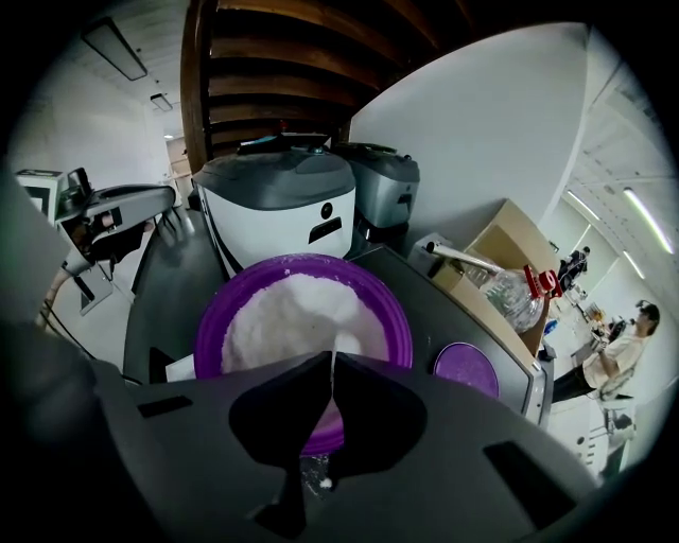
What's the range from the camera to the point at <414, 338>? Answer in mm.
283 mm

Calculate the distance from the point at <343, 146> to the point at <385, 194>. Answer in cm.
36.3 cm

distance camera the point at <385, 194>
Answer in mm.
802 mm

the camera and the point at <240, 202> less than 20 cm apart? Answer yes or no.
no

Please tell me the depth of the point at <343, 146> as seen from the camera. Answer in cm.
75.4 cm

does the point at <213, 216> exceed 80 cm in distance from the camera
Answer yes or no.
no

